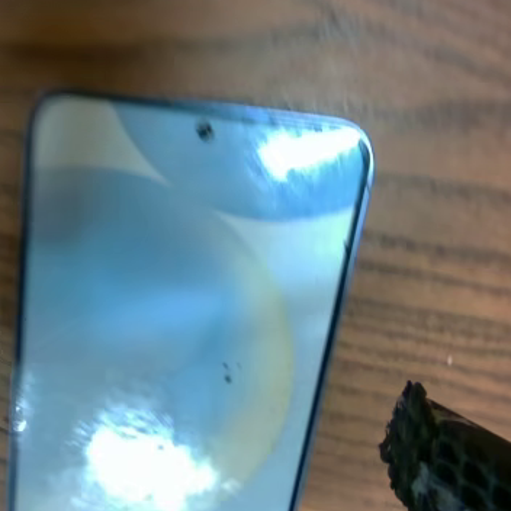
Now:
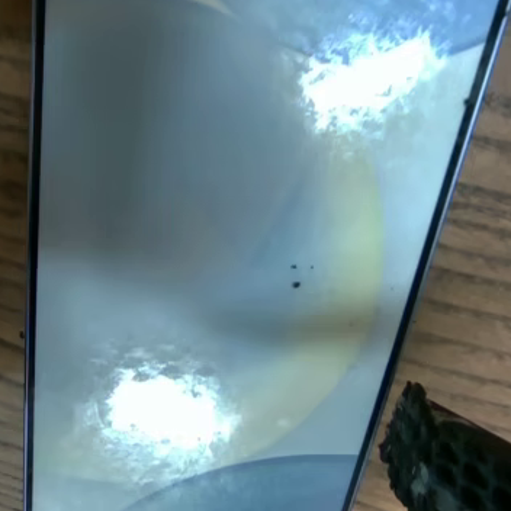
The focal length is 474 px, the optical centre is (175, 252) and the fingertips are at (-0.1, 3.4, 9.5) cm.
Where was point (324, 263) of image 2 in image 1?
[249, 363]
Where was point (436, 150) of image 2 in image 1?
[327, 281]
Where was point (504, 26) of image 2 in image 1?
[367, 194]
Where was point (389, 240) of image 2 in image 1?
[297, 346]
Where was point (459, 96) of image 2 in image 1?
[340, 243]
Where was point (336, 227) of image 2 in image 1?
[256, 335]
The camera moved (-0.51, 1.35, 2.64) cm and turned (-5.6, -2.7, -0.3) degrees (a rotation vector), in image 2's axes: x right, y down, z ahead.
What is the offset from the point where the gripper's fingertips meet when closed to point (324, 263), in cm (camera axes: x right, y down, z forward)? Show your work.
Match in image 1: (249, 363)
Lens distortion: small
Corrected for the turn = (249, 363) rotated by (5.6, 2.7, 0.3) degrees = (270, 316)
Disparity in x = 270 - 324 = -54 px
Pixels from centre = 270 - 175 = 95 px
Depth = (focal length * move right - pixels from centre * move ahead) / disparity = (474 * (-0.51) - 95 * 2.64) / (-54) = (-241.74 - 250.8) / (-54) = -492.54 / (-54) = 9.1 cm
Right of the camera = (x - centre x) * depth / focal length = (324 - 175) * 9.1 / 474 = 2.9 cm
Down from the camera = (y - centre y) * depth / focal length = (263 - 252) * 9.1 / 474 = 0.2 cm
Offset = (right, down, depth) - fingertips = (2.9, 0.2, 9.1) - (-0.1, 3.4, 9.5) = (3.0, -3.2, -0.4) cm
Is that point where the fingertips would close? no
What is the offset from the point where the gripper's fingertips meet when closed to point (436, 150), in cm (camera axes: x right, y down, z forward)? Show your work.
Match in image 1: (327, 281)
Lens distortion: small
Corrected for the turn = (327, 281) rotated by (5.6, 2.7, 0.3) degrees = (352, 236)
Disparity in y = 236 - 150 = 86 px
Pixels from centre = 236 - 252 = -16 px
Depth = (focal length * move down - pixels from centre * move ahead) / disparity = (474 * 1.35 - (-16) * 2.64) / 86 = (639.9 - (-42.24)) / 86 = 682.14 / 86 = 7.9 cm
Right of the camera = (x - centre x) * depth / focal length = (436 - 175) * 7.9 / 474 = 4.4 cm
Down from the camera = (y - centre y) * depth / focal length = (150 - 252) * 7.9 / 474 = -1.7 cm
Offset = (right, down, depth) - fingertips = (4.4, -1.7, 7.9) - (-0.1, 3.4, 9.5) = (4.5, -5.1, -1.6) cm
Is that point where the fingertips would close? no
